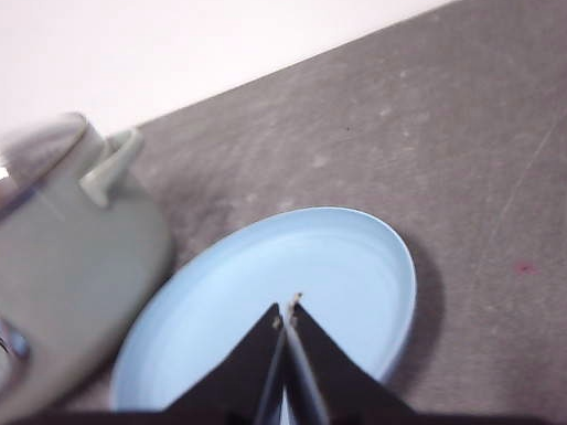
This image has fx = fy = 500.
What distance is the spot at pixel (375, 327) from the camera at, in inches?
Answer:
Approximately 10.9 in.
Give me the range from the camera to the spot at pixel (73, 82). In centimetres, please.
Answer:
Close to 87.7 cm.
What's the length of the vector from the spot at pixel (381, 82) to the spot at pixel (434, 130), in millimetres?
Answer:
It comes to 160 mm.
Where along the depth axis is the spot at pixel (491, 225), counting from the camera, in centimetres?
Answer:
It's about 30.7 cm away.
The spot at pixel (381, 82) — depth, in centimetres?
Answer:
Roughly 56.8 cm.
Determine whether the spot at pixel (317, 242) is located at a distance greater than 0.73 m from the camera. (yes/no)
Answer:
no
